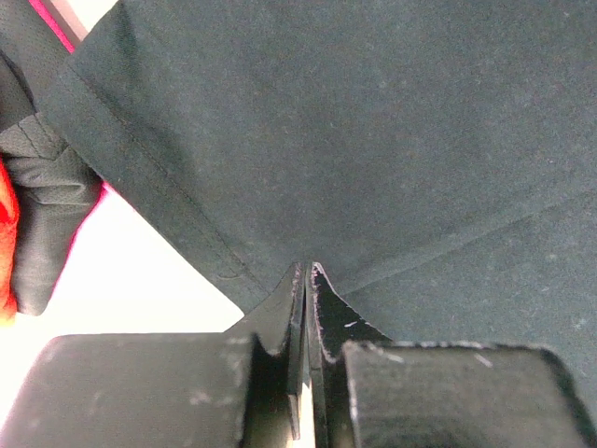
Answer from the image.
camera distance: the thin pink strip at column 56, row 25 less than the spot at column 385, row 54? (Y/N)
N
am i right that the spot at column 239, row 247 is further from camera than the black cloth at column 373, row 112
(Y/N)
Y
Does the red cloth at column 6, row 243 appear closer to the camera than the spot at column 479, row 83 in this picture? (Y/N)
N
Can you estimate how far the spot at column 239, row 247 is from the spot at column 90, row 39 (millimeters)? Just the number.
112
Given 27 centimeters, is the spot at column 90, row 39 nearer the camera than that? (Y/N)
Y
